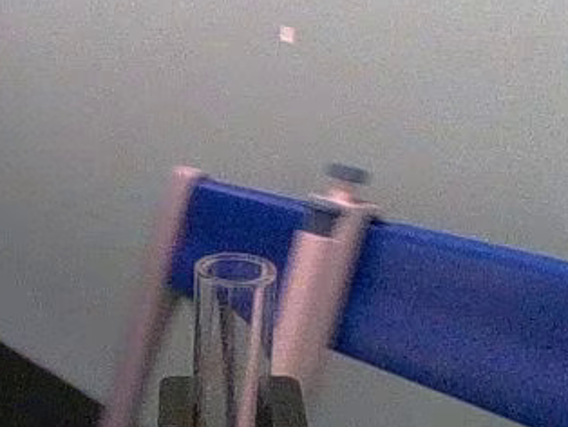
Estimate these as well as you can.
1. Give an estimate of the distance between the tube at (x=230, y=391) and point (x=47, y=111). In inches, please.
24.2
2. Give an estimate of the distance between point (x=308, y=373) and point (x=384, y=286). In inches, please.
2.1
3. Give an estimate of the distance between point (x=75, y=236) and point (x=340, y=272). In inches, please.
16.7
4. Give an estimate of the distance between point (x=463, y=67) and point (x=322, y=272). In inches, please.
6.7
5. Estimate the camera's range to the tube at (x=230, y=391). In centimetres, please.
14.1
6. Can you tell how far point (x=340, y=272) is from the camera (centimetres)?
34.3
